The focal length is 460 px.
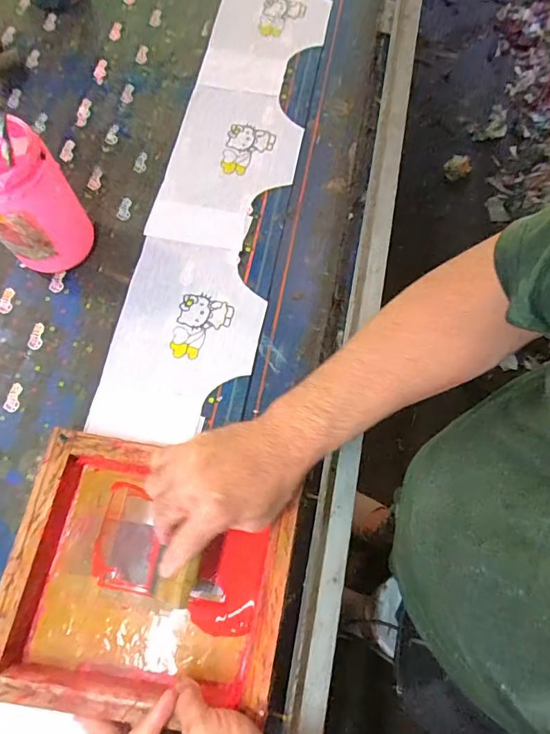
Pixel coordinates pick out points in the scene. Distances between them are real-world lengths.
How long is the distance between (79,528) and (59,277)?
0.304 m

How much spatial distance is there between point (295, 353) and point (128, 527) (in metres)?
0.264

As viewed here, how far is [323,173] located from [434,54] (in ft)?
6.490

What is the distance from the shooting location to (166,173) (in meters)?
0.637

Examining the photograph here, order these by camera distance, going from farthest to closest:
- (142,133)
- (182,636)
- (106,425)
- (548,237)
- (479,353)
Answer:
(142,133) → (106,425) → (182,636) → (479,353) → (548,237)

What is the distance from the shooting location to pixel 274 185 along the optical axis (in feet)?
2.095

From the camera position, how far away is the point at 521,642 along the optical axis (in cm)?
28.5

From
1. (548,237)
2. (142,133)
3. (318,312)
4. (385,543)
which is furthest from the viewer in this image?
(385,543)

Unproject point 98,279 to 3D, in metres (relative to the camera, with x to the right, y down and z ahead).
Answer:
(-0.216, -0.105, 0.587)

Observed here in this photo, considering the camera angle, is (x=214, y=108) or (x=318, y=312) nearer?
(x=318, y=312)

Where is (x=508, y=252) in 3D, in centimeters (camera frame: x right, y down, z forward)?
(17.6, -8.5, 34.8)

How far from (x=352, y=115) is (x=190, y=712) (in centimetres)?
76.6

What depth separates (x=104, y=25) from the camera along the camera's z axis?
2.448ft

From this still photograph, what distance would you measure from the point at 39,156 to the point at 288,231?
0.936 ft

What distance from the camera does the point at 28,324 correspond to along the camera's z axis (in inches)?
22.32

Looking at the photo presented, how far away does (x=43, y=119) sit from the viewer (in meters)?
0.686

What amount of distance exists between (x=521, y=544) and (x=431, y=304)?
0.189 m

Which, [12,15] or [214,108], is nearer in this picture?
[214,108]

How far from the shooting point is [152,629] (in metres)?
0.440

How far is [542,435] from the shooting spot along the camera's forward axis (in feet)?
0.970

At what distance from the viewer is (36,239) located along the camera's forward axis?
1.712 feet

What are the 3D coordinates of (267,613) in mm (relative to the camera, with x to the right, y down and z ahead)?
(-7, 226, 409)
